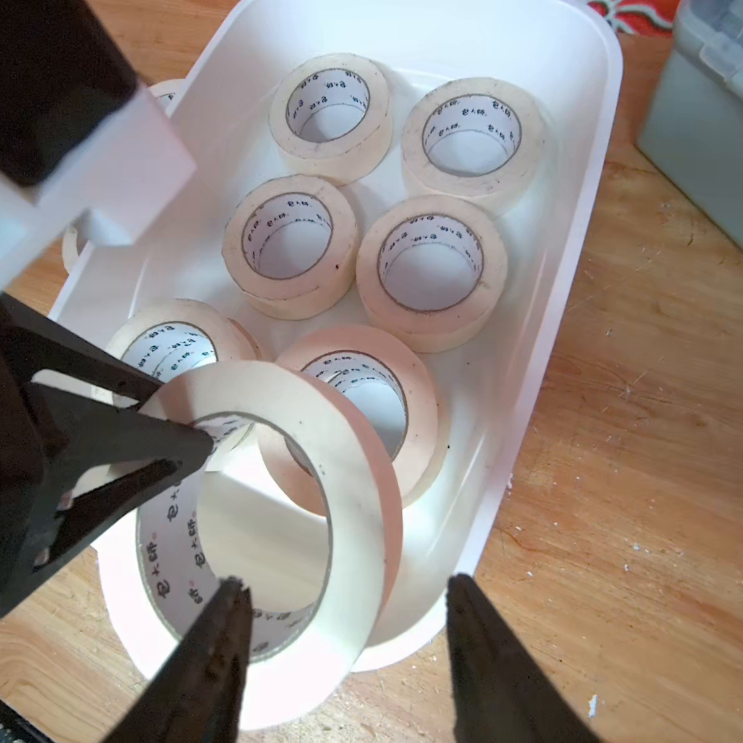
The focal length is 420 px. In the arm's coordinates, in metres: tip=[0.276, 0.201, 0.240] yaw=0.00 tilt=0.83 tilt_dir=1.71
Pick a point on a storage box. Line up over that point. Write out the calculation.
Storage box: pixel (594, 160)
Spot straight below the gripper: (370, 577)
Offset right in the image ≈ 0.139 m
Offset up in the image ≈ 0.220 m
Image right, in the arm's axes = (cos(yaw), sin(yaw)) = (cos(0.00), sin(0.00)) = (1.000, 0.000)
Image up, in the arm's axes = (-sin(yaw), cos(yaw)) = (0.000, 1.000)
Move = offset right * image right + offset up * image up = 0.139 * (1.000, 0.000) + 0.220 * (0.000, 1.000) = (0.139, 0.220) m
Target = tip + move = (0.276, 0.201) + (0.139, 0.220) = (0.415, 0.421) m
Length of the move = sqrt(0.139^2 + 0.220^2) = 0.260 m
Already lined up (within 0.02 m)? 0.260 >= 0.02, so no
